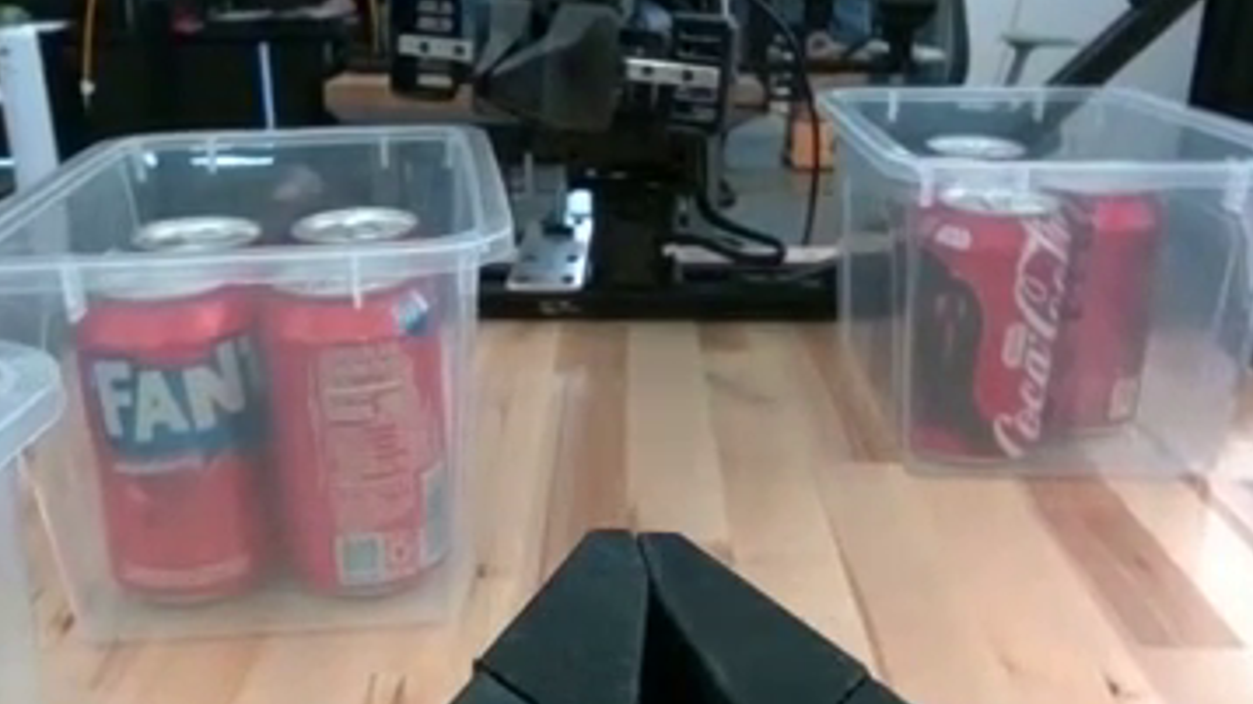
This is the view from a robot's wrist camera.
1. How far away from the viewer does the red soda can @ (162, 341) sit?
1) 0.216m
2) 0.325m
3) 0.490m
2
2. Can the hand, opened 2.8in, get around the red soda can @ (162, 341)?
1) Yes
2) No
1
